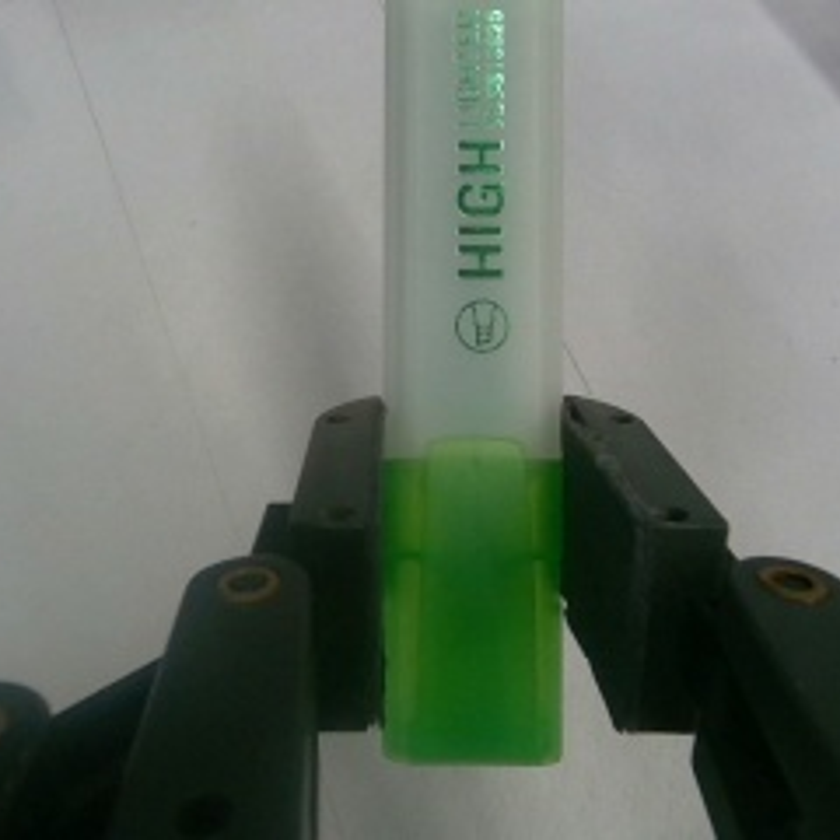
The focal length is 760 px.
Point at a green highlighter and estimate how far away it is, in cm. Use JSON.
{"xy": [470, 526], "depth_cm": 8.2}
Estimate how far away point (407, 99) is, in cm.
8.7
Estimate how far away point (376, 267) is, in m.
0.20
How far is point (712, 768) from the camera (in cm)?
7.0
